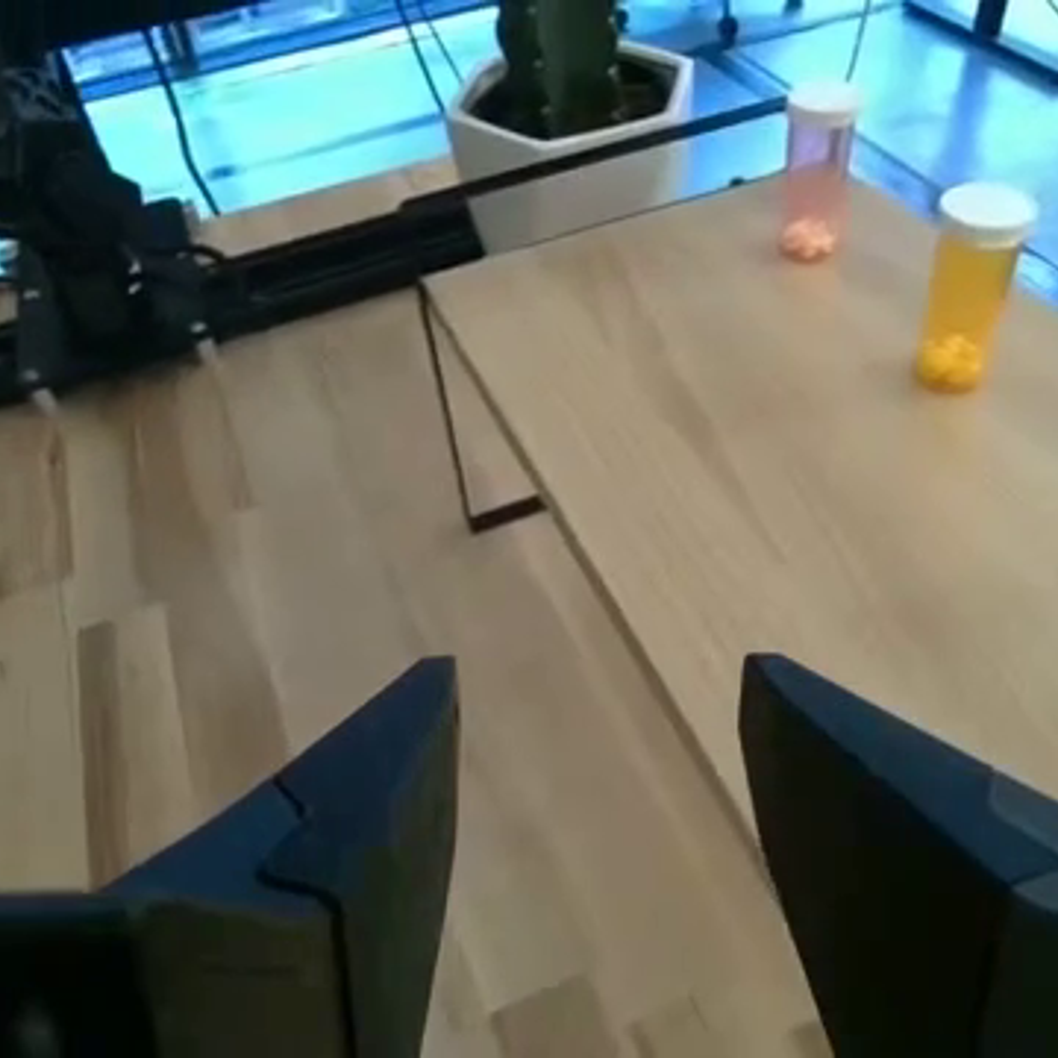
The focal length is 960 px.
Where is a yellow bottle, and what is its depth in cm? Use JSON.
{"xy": [991, 210], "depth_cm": 27.7}
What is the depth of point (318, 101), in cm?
300.9
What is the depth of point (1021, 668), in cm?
23.9
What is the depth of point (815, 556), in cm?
27.1
